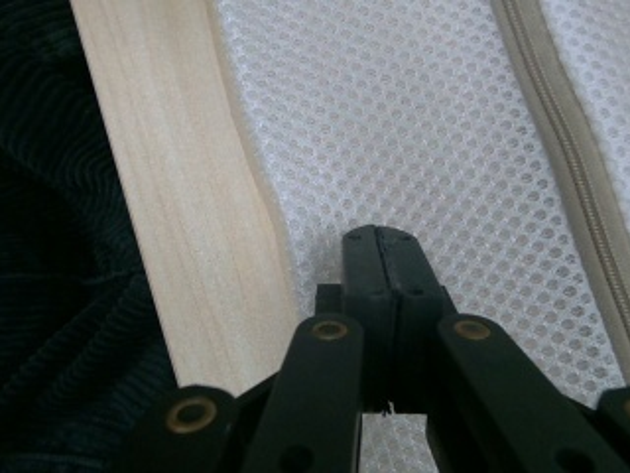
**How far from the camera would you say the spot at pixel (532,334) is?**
108 mm.

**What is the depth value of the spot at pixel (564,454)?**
41 mm.

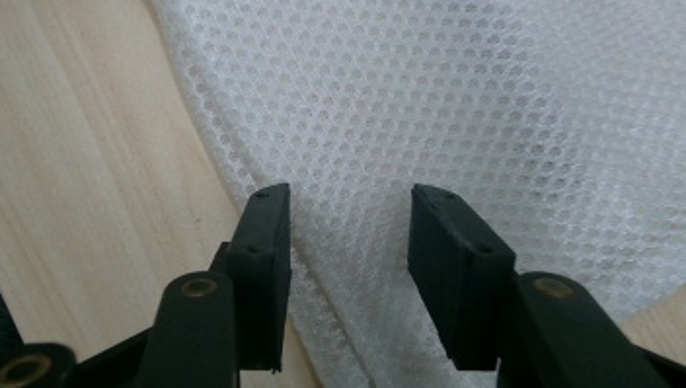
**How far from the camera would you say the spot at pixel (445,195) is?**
91 mm.

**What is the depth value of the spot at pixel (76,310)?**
115 mm.

